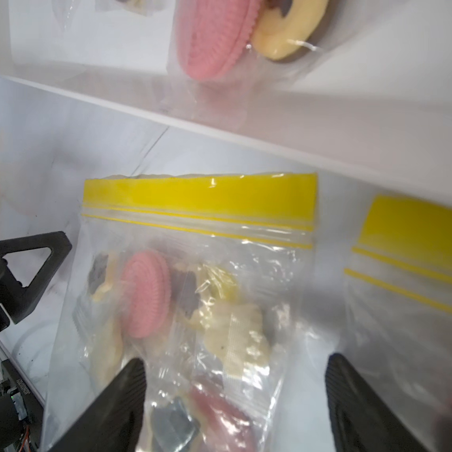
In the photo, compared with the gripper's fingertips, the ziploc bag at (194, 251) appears higher.
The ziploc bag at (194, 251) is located 0.06 m from the end effector's fingertips.
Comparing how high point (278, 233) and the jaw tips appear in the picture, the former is higher.
